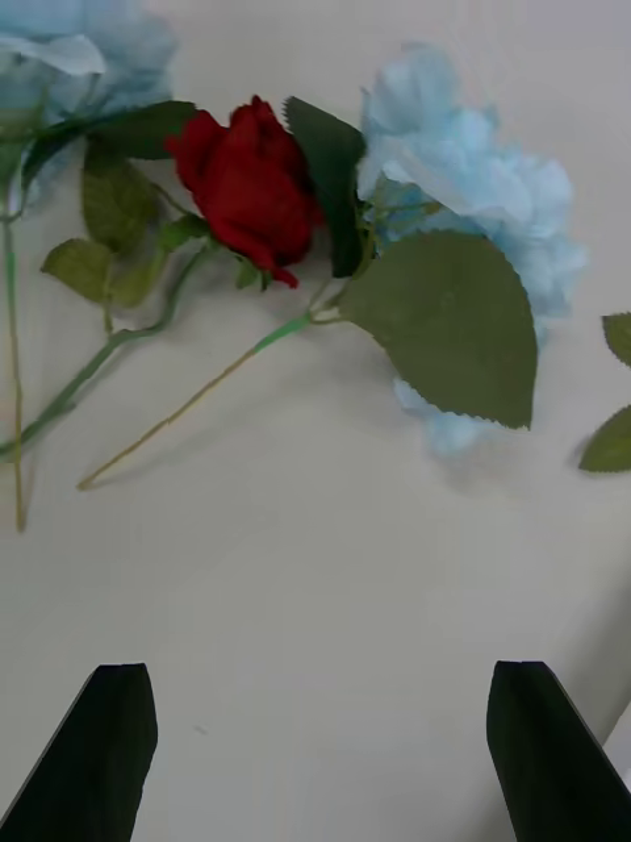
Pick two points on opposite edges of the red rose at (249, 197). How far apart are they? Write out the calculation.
Actual size ≈ 5.2 cm
Edge pixels: (209, 221), (305, 164)
Size in the image = sqrt((305 - 209)^2 + (221 - 164)^2) = 112 px
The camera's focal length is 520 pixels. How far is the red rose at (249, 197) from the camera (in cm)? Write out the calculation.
Distance = focal length * actual size / size in the image = 520 * 5.2 / 112 = 24.1 cm
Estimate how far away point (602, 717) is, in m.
0.282
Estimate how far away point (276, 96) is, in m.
0.288
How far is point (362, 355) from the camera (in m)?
0.288
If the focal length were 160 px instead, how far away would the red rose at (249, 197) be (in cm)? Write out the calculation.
Distance = focal length * actual size / size in the image = 160 * 5.2 / 112 = 7.4 cm
